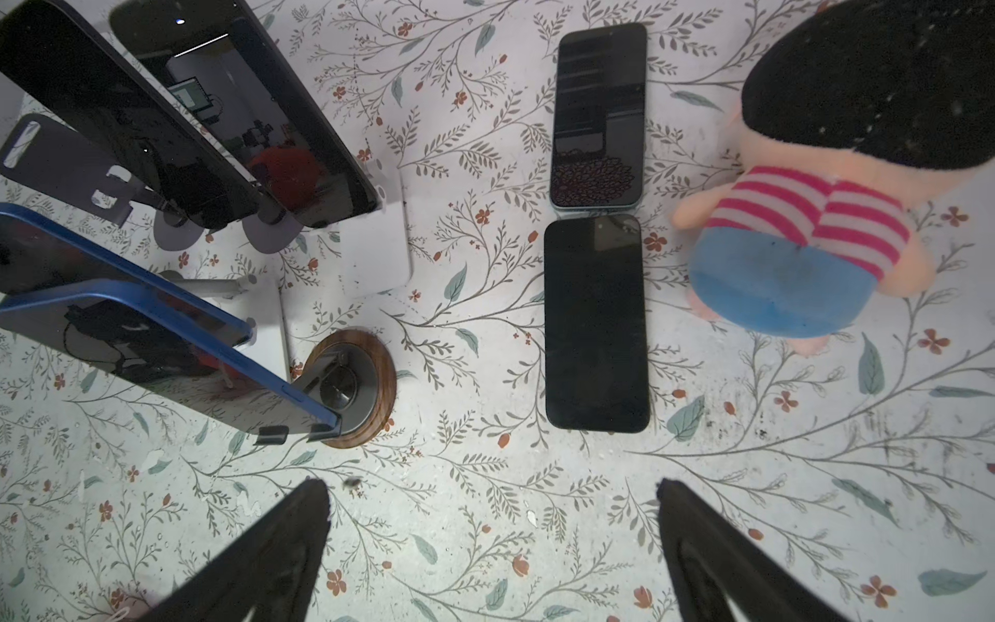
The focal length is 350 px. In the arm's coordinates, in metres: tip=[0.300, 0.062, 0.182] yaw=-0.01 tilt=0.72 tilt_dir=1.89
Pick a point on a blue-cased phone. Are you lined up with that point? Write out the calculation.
Blue-cased phone: pixel (105, 320)
Going straight down, the gripper lands at: (552, 424)
Gap right in the picture: about -0.161 m
Gap up in the picture: about 0.051 m
Picture right, in the arm's axes = (cos(yaw), sin(yaw)) = (cos(-0.01), sin(-0.01)) = (1.000, -0.010)
Picture up, in the arm's axes = (-sin(yaw), cos(yaw)) = (0.010, 1.000)
Move = gap right * picture right + gap up * picture up = -0.161 * (1.000, -0.010) + 0.051 * (0.010, 1.000) = (-0.160, 0.053) m
Target = tip + move = (0.300, 0.062) + (-0.160, 0.053) = (0.140, 0.115) m
Length of the move = sqrt((-0.160)^2 + 0.053^2) = 0.169 m
Lined up (within 0.02 m)? 0.169 >= 0.02, so no
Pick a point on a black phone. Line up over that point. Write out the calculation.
Black phone: pixel (202, 44)
Going straight down, the gripper lands at: (552, 424)
Gap right in the picture: about -0.160 m
Gap up in the picture: about 0.191 m
Picture right, in the arm's axes = (cos(yaw), sin(yaw)) = (cos(-0.01), sin(-0.01)) = (1.000, -0.010)
Picture up, in the arm's axes = (-sin(yaw), cos(yaw)) = (0.010, 1.000)
Move = gap right * picture right + gap up * picture up = -0.160 * (1.000, -0.010) + 0.191 * (0.010, 1.000) = (-0.158, 0.193) m
Target = tip + move = (0.300, 0.062) + (-0.158, 0.193) = (0.142, 0.255) m
Length of the move = sqrt((-0.158)^2 + 0.193^2) = 0.249 m
Already lined up (within 0.02 m)? 0.249 >= 0.02, so no
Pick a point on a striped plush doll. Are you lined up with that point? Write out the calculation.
Striped plush doll: pixel (865, 122)
Going straight down, the gripper lands at: (552, 424)
Gap right in the picture: about 0.159 m
Gap up in the picture: about 0.140 m
Picture right, in the arm's axes = (cos(yaw), sin(yaw)) = (cos(-0.01), sin(-0.01)) = (1.000, -0.010)
Picture up, in the arm's axes = (-sin(yaw), cos(yaw)) = (0.010, 1.000)
Move = gap right * picture right + gap up * picture up = 0.159 * (1.000, -0.010) + 0.140 * (0.010, 1.000) = (0.160, 0.138) m
Target = tip + move = (0.300, 0.062) + (0.160, 0.138) = (0.460, 0.200) m
Length of the move = sqrt(0.160^2 + 0.138^2) = 0.211 m
Lined up (within 0.02 m)? 0.211 >= 0.02, so no
